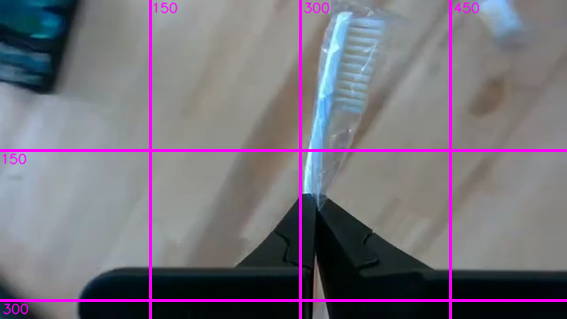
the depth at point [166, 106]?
It's about 0.284 meters away.
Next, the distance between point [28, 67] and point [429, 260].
Roughly 0.418 meters in a straight line.
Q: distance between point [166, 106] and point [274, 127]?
About 0.112 meters apart.
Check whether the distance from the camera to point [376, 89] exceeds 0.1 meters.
yes
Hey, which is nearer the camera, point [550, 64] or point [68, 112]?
Point [550, 64] is closer.
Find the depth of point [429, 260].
That's 0.246 meters.
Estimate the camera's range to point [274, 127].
I'd estimate 0.265 meters.
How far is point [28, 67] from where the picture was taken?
Maybe 0.280 meters.
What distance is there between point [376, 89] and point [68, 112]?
About 0.316 meters apart.
